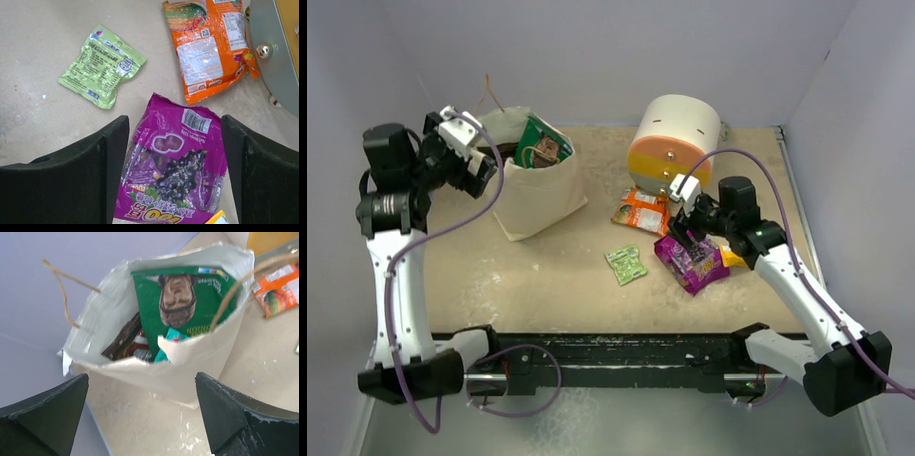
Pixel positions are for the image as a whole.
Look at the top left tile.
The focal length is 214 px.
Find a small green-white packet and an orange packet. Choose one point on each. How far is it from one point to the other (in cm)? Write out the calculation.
Small green-white packet: pixel (102, 66), depth: about 31.0 cm
Orange packet: pixel (211, 44), depth: about 31.8 cm
Gap in the image plane: about 16.3 cm
Depth gap = 31.8 - 31.0 = 0.8 cm
Straight-line distance = sqrt(gap in the image plane^2 + depth gap^2) = sqrt(16.3^2 + 0.8^2) = 16.3 cm
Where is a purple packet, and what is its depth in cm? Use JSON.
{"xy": [176, 169], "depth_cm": 26.8}
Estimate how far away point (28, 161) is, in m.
0.293
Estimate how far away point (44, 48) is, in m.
0.311
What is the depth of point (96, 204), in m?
0.091
